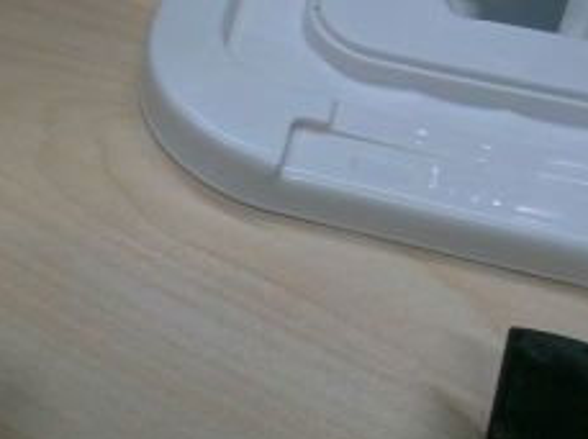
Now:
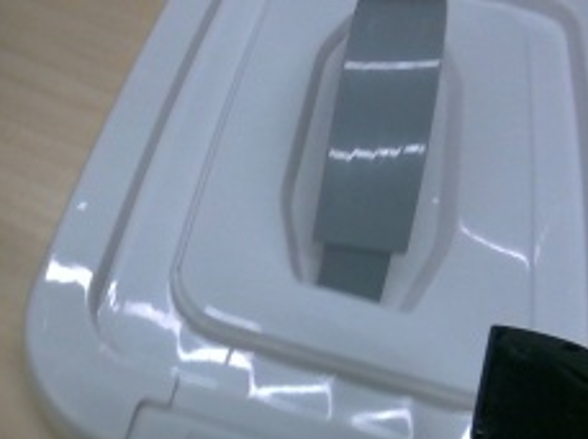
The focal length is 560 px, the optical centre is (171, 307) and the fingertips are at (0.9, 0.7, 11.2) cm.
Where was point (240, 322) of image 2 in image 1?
[398, 52]
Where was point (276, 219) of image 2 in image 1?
out of view
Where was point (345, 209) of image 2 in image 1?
out of view
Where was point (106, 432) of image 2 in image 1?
[258, 148]
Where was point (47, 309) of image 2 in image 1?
[169, 33]
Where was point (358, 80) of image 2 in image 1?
out of view
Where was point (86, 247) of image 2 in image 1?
out of view
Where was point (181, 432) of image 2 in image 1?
[344, 155]
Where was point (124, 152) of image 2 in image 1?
out of view
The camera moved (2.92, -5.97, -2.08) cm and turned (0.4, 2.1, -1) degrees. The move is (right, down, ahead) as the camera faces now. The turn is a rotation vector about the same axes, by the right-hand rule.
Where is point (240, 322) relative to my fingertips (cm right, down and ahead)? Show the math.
Same point in image 1: (398, 52)
Lens distortion: small
Without the rotation = (398, 52) rotated by (-0.4, -2.1, 1) degrees = (378, 64)
Disparity in y = 64 - 322 = -258 px
Pixels from centre = 64 - 307 = -243 px
Depth = (focal length × move down - pixels from centre × move ahead) / disparity = (560 × (-5.97) - (-243) × (-2.08)) / (-258) = (-3343.2 - 505.44) / (-258) = -3848.64 / (-258) = 14.9 cm
Right of the camera = (x - centre x) × depth / focal length = (240 - 171) × 14.9 / 560 = 1.8 cm
Down from the camera = (y - centre y) × depth / focal length = (322 - 307) × 14.9 / 560 = 0.4 cm
Offset = (right, down, depth) - fingertips = (1.8, 0.4, 14.9) - (0.9, 0.7, 11.2) = (0.9, -0.3, 3.7) cm
Would the fingertips close on that exact spot? no
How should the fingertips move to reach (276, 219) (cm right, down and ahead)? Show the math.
Same point in image 1: out of view, so can't triangulate
Estimated depth ≈ 17.2 cm
Right of the camera = (x - centre x) × depth / focal length = (276 - 171) × 17.2 / 560 = 3.2 cm
Down from the camera = (y - centre y) × depth / focal length = (219 - 307) × 17.2 / 560 = -2.7 cm
Offset = (right, down, depth) - fingertips = (3.2, -2.7, 17.2) - (0.9, 0.7, 11.2) = (2.3, -3.4, 6.0) cm
Would the fingertips close on that exact spot? no
